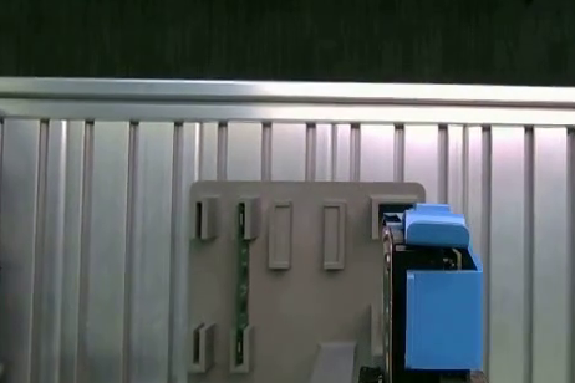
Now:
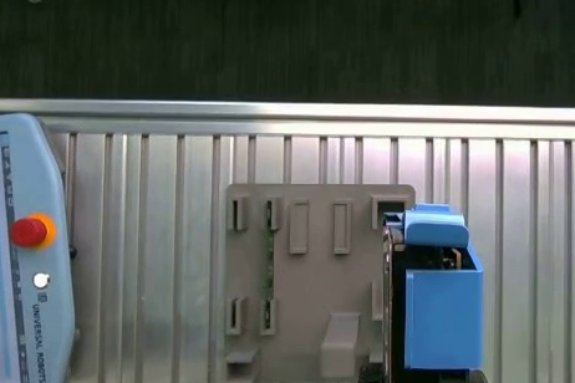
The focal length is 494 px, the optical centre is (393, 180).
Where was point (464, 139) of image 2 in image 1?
[486, 127]
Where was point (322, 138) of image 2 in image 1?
[310, 125]
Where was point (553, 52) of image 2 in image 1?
[567, 41]
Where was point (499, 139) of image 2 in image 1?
[529, 127]
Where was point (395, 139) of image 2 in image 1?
[400, 127]
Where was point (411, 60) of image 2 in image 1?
[414, 49]
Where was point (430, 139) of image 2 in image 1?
[443, 127]
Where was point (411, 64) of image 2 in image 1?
[414, 53]
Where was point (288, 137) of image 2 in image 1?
[267, 123]
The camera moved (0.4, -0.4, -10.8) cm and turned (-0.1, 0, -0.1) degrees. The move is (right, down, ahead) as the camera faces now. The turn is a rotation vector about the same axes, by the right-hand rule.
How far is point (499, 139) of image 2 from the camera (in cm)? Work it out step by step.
Same point in image 1: (529, 127)
Lens distortion: small
Without the rotation = (529, 127) rotated by (0.1, 0, 0.1) degrees = (529, 126)
Parallax in x = 529 − 499 = 30 px
Pixels from centre = 529 − 393 = 136 px
Depth = (focal length × move right − pixels from centre × move ahead) ÷ parallax = (494 × 0.4 − 136 × (-10.8)) ÷ 30 = (197.6 − (-1468.8)) ÷ 30 = 1666.4 ÷ 30 = 55.5 cm
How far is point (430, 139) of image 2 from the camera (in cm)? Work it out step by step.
Same point in image 1: (443, 127)
Lens distortion: small
Without the rotation = (443, 127) rotated by (0.1, 0, 0.1) degrees = (443, 126)
Parallax in x = 443 − 430 = 13 px
Pixels from centre = 443 − 393 = 50 px
Depth = (focal length × move right − pixels from centre × move ahead) ÷ parallax = (494 × 0.4 − 50 × (-10.8)) ÷ 13 = (197.6 − (-540)) ÷ 13 = 737.6 ÷ 13 = 56.7 cm
